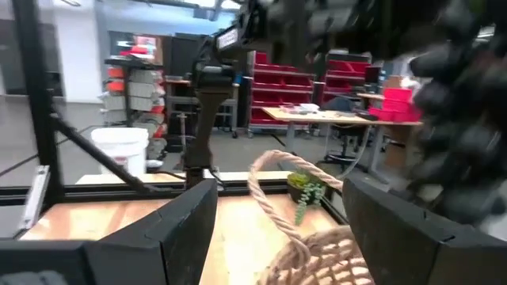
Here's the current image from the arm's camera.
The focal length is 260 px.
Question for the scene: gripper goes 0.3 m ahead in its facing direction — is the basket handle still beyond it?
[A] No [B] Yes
A
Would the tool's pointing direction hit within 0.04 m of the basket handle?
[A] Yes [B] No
B
